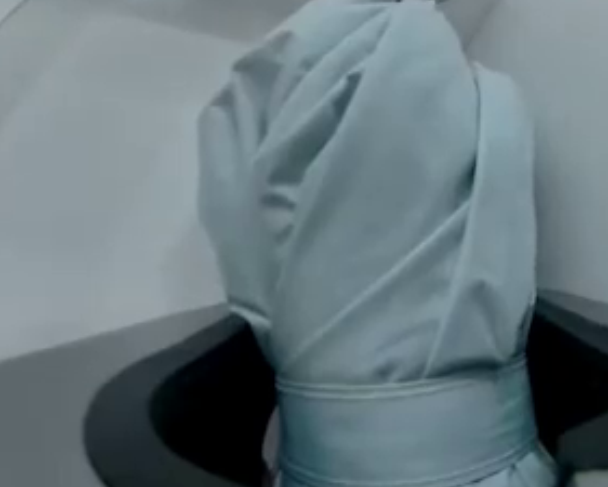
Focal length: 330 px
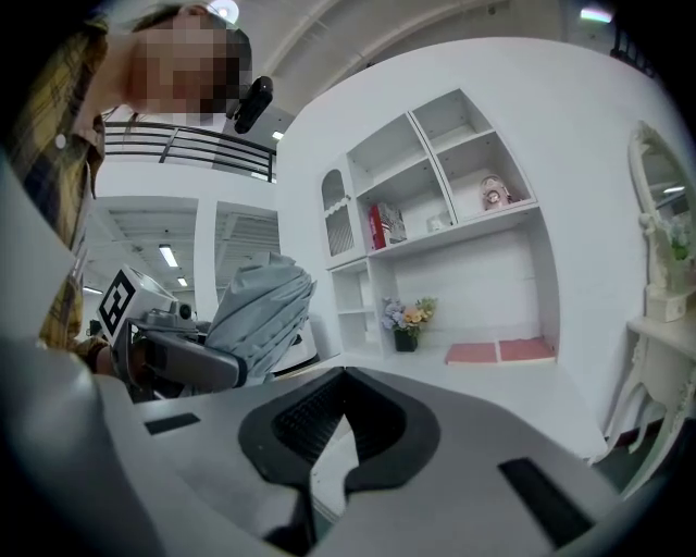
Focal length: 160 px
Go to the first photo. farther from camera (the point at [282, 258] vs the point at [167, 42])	the point at [167, 42]
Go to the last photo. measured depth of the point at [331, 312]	1.27 m
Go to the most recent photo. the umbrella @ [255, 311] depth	0.12 m
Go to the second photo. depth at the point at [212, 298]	1.29 m
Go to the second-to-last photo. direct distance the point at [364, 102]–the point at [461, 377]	0.07 m
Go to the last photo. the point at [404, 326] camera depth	0.67 m
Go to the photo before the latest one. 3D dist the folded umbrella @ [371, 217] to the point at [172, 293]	0.08 m
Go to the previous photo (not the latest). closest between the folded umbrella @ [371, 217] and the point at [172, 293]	the folded umbrella @ [371, 217]
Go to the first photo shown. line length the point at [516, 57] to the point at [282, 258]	0.14 m
